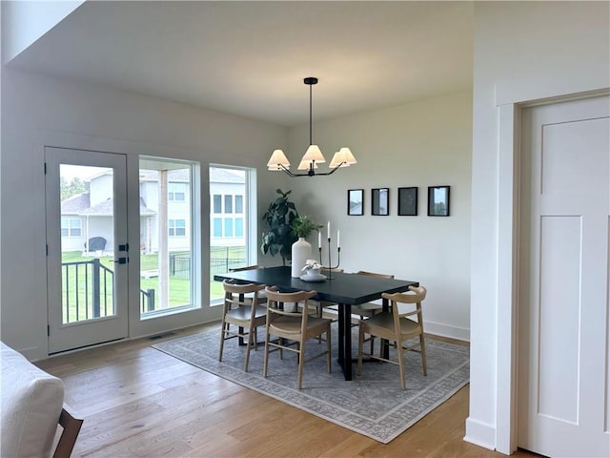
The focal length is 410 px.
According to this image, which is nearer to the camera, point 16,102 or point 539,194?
point 539,194

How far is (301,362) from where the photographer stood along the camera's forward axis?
10.7 feet

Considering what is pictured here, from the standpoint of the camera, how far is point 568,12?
6.98ft

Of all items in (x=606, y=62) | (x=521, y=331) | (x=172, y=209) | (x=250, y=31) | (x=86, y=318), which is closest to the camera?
(x=606, y=62)

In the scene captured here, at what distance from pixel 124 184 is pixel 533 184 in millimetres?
4025

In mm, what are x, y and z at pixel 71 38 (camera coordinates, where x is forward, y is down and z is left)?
(3133, -1469, 1801)

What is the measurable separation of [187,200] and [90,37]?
2466mm

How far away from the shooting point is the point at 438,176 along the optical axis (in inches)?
188

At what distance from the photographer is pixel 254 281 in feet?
13.0

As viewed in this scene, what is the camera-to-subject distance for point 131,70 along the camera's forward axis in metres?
3.83

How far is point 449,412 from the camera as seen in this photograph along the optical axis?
2906 millimetres

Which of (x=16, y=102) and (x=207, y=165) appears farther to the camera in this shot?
(x=207, y=165)

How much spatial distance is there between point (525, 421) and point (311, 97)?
374cm

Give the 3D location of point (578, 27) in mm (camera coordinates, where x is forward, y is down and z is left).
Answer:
(2104, -1046, -1417)

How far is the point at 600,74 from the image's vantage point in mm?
2047

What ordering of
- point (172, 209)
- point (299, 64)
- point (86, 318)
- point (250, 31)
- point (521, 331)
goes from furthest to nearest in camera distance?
point (172, 209) → point (86, 318) → point (299, 64) → point (250, 31) → point (521, 331)

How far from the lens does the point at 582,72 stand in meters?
2.10

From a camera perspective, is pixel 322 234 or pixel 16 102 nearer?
pixel 16 102

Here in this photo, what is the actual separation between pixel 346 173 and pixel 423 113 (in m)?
1.31

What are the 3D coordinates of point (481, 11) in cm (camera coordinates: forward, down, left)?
(243, -130, -106)

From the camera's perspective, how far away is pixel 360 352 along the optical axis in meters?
3.52

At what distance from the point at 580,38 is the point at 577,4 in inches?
7.0

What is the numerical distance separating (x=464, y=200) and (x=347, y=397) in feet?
8.64
